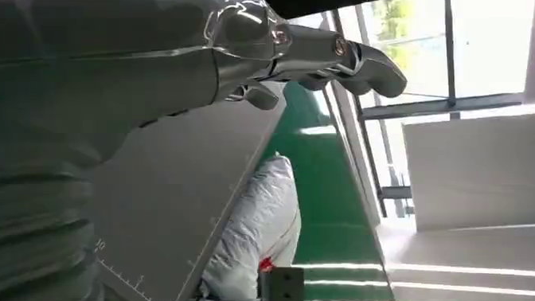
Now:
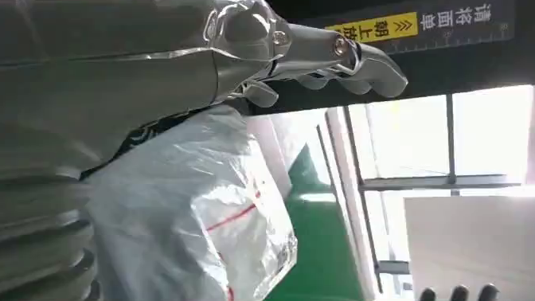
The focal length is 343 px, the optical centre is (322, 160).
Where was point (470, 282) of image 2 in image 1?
[468, 201]
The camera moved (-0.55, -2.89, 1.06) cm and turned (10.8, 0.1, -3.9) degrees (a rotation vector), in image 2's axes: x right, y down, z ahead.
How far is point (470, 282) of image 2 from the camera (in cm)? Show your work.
Same point in image 1: (468, 201)
Lens distortion: small
Without the rotation = (468, 201) rotated by (-10.8, -0.1, 3.9) degrees = (468, 279)
Shift in y = 279 − 282 = -3 px, too small to triangulate
Estimated depth ≈ 285.6 cm
